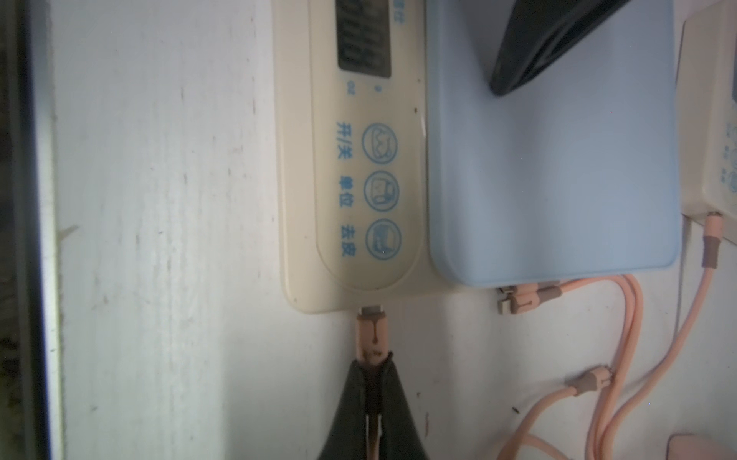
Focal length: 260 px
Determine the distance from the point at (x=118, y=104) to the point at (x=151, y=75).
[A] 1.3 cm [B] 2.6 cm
[A] 1.3 cm
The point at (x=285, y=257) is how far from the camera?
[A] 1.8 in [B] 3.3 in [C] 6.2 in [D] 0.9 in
[B] 3.3 in
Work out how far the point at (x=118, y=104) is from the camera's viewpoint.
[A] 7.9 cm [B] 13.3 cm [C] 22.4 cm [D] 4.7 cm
[A] 7.9 cm
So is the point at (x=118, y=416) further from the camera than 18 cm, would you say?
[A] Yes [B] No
[B] No
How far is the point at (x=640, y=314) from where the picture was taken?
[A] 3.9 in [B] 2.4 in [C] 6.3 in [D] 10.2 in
[C] 6.3 in
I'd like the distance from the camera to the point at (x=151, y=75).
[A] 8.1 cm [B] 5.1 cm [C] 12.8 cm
[A] 8.1 cm
